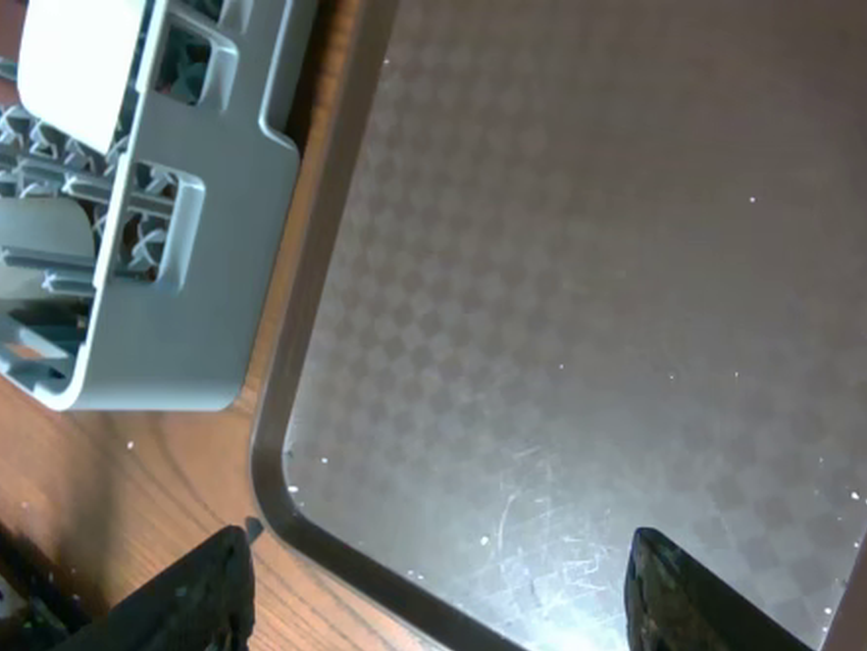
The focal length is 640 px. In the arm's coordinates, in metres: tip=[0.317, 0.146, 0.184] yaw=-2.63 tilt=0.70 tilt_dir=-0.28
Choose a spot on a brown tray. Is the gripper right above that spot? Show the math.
Brown tray: pixel (654, 314)
Going straight down, the gripper lands at: (672, 455)
Offset right in the image ≈ -0.007 m
Offset up in the image ≈ 0.058 m
Image right, in the arm's axes = (cos(yaw), sin(yaw)) = (cos(-2.63), sin(-2.63)) = (-0.872, -0.490)
Image up, in the arm's axes = (-sin(yaw), cos(yaw)) = (0.490, -0.872)
Move = offset right × image right + offset up × image up = -0.007 × (-0.872, -0.490) + 0.058 × (0.490, -0.872) = (0.035, -0.047) m
Goal = tip + move = (0.317, 0.146) + (0.035, -0.047) = (0.352, 0.099) m
Length of the move = √(0.035² + (-0.047)²) = 0.059 m
Lined up (within 0.02 m)? 0.059 ≥ 0.02, so no
